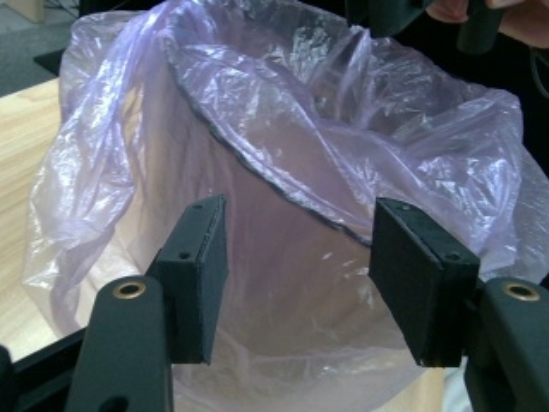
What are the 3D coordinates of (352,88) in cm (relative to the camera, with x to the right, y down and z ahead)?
(5.2, -7.8, 24.8)

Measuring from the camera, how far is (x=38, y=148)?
404 mm

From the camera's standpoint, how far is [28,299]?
0.299 m

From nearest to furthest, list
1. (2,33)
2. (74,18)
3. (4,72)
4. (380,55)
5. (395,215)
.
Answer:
(395,215) → (380,55) → (4,72) → (2,33) → (74,18)

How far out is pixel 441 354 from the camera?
0.073 m

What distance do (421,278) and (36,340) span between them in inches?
12.24

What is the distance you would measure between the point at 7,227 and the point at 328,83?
30.8cm

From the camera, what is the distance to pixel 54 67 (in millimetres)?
1495

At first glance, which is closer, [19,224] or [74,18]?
[19,224]

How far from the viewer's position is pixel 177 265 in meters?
0.068

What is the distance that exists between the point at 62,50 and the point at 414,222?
1917 mm

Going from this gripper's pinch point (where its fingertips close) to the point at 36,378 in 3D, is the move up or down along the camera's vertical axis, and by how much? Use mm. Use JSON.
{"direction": "down", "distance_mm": 20}

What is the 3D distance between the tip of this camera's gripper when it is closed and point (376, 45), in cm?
19.6

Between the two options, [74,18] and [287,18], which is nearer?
[287,18]

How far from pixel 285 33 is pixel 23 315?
0.958ft

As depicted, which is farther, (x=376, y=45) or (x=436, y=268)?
(x=376, y=45)

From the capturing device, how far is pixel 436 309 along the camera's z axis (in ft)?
0.229

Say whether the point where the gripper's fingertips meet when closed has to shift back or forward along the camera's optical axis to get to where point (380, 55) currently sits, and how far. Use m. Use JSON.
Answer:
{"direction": "forward", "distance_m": 0.141}

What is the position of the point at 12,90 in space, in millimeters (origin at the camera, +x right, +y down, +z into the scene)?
(-966, -428, 1345)

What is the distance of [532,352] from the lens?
5.2 cm

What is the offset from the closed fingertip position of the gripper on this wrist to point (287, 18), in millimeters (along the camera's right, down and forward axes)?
(1, -130, 129)

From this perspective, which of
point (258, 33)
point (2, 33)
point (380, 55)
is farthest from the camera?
point (2, 33)

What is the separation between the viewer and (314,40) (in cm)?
25.0

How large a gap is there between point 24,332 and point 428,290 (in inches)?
12.52

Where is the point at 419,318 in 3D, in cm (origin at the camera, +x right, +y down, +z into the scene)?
(2.9, 2.2, 7.4)

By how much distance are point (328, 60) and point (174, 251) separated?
216 millimetres

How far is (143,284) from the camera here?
6.9 centimetres
